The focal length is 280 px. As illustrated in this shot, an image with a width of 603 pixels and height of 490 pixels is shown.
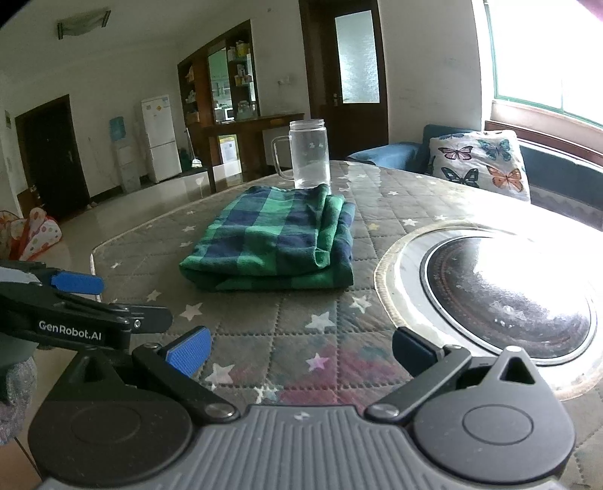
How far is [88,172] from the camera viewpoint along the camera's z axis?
3.412 m

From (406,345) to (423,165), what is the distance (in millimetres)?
1926

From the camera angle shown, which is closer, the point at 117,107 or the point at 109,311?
the point at 109,311

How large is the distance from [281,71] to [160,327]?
3126 millimetres

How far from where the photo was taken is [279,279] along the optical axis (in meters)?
0.280

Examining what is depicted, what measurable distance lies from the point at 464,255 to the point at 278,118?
2572 mm

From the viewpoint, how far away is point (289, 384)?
0.189 metres

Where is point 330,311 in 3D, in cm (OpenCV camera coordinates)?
(2.5, 4.5, 25.3)

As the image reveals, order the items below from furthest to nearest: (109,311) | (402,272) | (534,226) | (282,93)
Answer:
(282,93), (534,226), (402,272), (109,311)

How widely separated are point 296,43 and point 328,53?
33.3cm

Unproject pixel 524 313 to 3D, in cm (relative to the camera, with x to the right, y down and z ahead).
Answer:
(22.6, 5.3, 21.5)

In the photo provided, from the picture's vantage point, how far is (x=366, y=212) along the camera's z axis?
44.7 cm

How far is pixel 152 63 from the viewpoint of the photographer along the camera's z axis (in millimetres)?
3392

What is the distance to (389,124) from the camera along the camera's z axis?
2.030 metres

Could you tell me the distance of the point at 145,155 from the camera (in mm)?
3894

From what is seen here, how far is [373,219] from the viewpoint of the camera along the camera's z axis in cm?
42.1

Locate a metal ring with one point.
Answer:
[501, 290]

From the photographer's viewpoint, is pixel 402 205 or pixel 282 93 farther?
pixel 282 93
